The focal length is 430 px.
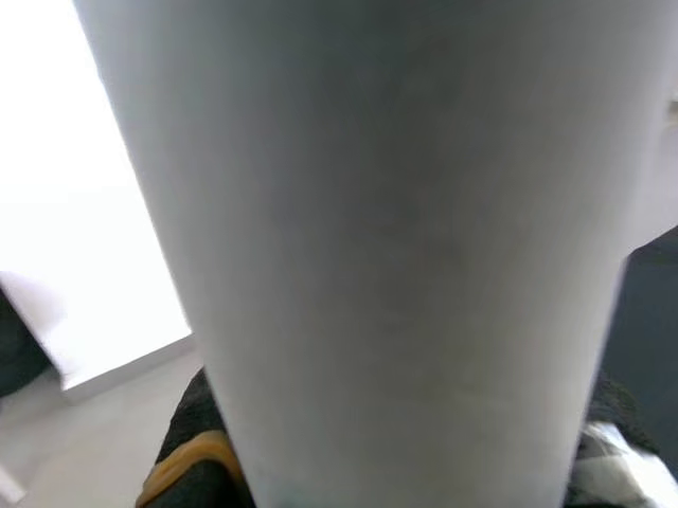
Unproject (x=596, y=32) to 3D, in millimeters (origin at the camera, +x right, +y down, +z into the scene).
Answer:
(21, -18, 35)

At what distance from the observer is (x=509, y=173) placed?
38 millimetres

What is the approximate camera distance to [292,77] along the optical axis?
3.6 cm

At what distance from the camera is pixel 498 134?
3.6 cm

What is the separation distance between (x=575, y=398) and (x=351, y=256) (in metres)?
0.035

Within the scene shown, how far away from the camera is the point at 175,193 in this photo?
4.6cm

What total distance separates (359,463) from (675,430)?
0.261 meters

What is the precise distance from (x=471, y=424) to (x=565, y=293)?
0.018m

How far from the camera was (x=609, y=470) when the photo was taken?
5.5cm

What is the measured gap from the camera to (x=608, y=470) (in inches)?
2.15

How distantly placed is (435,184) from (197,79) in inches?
0.93

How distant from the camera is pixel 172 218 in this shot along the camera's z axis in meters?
0.048

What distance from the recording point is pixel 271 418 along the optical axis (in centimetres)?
5.3

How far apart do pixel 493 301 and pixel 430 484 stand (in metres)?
0.027

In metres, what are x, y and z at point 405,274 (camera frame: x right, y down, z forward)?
(0.006, 0.003, 0.041)

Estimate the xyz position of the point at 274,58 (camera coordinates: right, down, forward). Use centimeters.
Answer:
(-0.5, -1.6, 3.6)

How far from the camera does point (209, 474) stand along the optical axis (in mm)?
60

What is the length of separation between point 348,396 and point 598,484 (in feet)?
0.121
